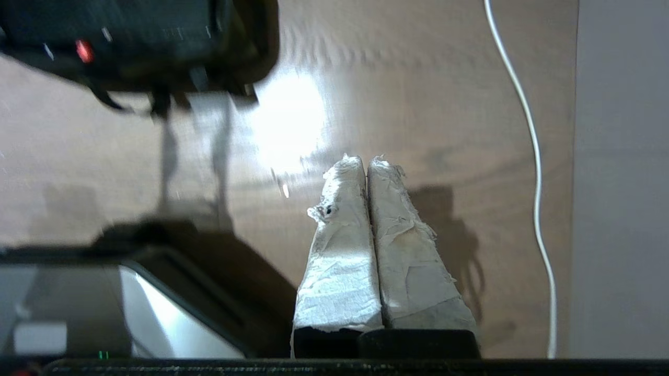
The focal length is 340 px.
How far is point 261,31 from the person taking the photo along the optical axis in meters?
0.516

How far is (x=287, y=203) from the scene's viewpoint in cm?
57.5

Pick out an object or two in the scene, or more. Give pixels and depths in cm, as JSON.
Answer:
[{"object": "bag", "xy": [157, 32], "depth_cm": 40.7}]

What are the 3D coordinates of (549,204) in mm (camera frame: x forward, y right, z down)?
(554, 351, 25)

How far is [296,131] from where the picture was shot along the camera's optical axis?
22.16 inches

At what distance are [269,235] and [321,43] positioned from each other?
0.331 metres

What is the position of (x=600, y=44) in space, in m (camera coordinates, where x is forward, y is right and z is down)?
(0.484, 0.380, -0.209)

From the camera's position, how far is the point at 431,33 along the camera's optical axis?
53.9 cm

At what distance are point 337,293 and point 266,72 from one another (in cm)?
54.0

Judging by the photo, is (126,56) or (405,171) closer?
(126,56)

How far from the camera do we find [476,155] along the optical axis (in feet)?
1.809

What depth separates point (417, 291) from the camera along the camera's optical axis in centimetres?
7.8

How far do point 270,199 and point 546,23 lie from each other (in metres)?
0.527

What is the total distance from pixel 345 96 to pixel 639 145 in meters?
0.403

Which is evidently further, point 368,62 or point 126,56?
point 368,62

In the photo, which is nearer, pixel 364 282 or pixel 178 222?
pixel 364 282

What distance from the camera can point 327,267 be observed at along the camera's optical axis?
0.081m

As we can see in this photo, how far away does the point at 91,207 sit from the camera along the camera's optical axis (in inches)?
23.32
